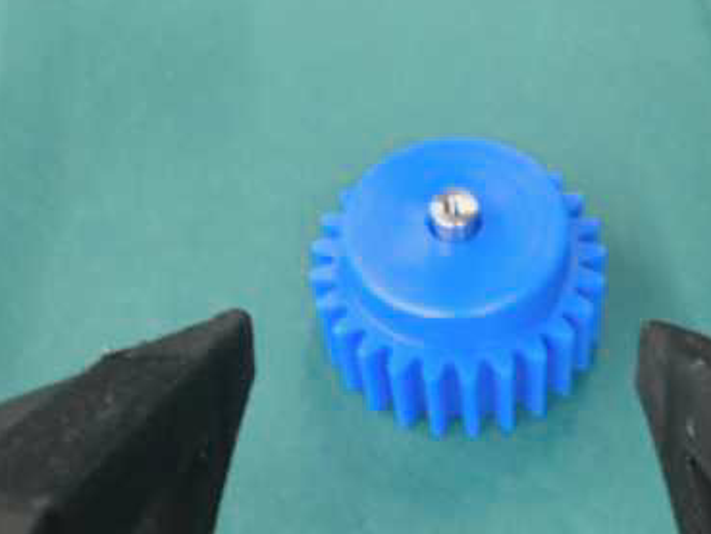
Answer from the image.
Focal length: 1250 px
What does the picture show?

A blue toothed gear with a metal pin in its center sits on a green surface between two dark gripper fingers.

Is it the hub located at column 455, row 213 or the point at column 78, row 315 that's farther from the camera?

The point at column 78, row 315 is the more distant one.

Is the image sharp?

No, the image looks somewhat soft and low in resolution.

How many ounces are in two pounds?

There are 32 ounces in two pounds.

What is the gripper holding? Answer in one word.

Nothing

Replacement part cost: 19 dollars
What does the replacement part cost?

The replacement part costs 19 dollars.

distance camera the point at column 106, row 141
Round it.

Approximately 16 inches.

